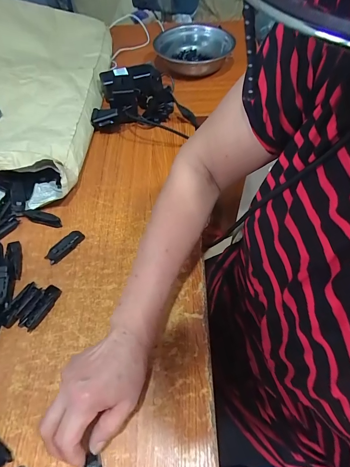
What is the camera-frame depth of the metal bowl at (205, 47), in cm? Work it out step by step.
Edge pixels: (153, 46), (235, 46)
True span across the line of sight ≈ 21.6 cm
Span in the image = 235 - 153 = 82 px
Focal length ≈ 300 px
Depth = focal length · true span / span in the image = 300 · 21.6 / 82 = 79.0 cm
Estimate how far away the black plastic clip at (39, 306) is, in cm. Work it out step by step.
Edge pixels: (57, 287), (25, 327)
True span across the line of sight ≈ 7.4 cm
Span in the image = √((57 - 25)² + (327 - 287)²) = 51 px
Depth = focal length · true span / span in the image = 300 · 7.4 / 51 = 43.5 cm
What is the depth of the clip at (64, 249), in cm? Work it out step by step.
Edge pixels: (48, 260), (81, 232)
True span across the line of sight ≈ 7.0 cm
Span in the image = √((81 - 48)² + (260 - 232)²) = 43 px
Depth = focal length · true span / span in the image = 300 · 7.0 / 43 = 48.8 cm
